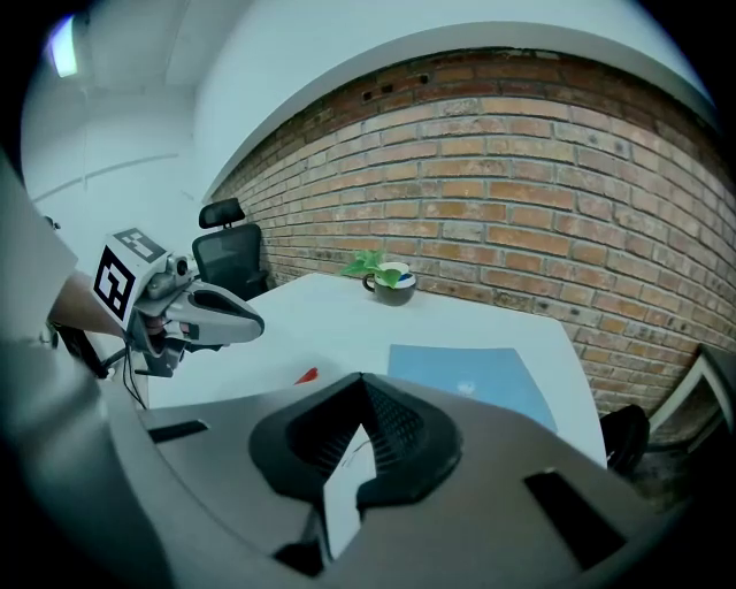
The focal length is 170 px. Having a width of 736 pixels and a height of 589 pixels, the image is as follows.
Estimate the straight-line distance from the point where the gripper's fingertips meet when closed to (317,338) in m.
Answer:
0.234

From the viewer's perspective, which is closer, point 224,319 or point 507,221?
point 224,319

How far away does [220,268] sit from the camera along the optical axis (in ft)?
3.201

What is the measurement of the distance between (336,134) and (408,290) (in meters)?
0.639

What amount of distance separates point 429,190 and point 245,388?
0.616m

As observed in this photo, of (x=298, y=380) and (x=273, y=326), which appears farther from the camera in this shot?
(x=273, y=326)

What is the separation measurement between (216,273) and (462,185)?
141.0 centimetres

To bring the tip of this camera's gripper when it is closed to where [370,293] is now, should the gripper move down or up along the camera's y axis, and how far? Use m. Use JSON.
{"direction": "up", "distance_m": 0.042}

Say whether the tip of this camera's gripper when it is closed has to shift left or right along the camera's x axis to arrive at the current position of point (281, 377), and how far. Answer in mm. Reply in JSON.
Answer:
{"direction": "left", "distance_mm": 123}

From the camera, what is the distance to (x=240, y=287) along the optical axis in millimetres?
1038

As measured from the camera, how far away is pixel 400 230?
0.543 metres

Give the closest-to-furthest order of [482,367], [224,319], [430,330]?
[224,319] → [482,367] → [430,330]

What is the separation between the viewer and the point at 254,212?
1046mm

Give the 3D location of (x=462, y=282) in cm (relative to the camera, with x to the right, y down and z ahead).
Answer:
(29.6, -2.3, 49.1)

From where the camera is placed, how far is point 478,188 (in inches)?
14.59

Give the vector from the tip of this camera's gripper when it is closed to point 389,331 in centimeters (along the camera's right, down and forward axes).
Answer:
(5.2, 2.7, 21.8)

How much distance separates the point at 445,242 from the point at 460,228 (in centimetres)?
5.9

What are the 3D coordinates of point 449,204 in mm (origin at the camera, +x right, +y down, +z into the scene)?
(232, -239, 431)

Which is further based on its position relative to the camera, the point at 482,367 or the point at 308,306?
the point at 308,306

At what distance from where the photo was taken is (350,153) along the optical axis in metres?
0.528

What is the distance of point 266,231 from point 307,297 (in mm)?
842

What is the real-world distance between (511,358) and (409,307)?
0.231 meters

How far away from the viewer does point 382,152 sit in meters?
0.470

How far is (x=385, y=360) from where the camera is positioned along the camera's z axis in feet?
0.853

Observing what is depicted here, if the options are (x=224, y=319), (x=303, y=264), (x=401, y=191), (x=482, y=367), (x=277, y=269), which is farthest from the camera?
(x=277, y=269)

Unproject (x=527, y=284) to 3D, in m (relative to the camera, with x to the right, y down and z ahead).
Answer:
(0.447, -0.014, 0.381)

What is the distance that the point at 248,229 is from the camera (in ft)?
3.321
